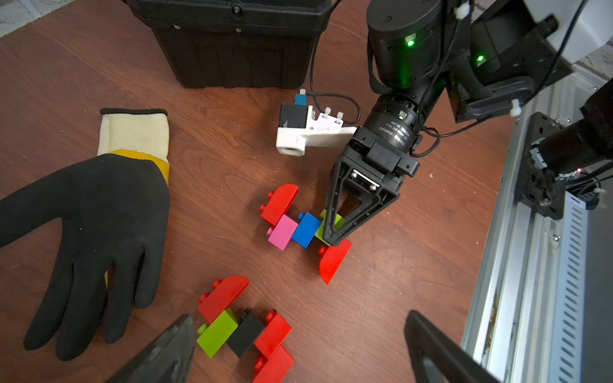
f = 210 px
[request] Is the black glove at pixel (x=93, y=225) leftward or rightward of the gripper?
[reply] left
[request] how far forward along the gripper's pointing direction is the black glove at pixel (x=93, y=225) relative to the finger tips
In cm, please. Number only.
[reply] 12.2
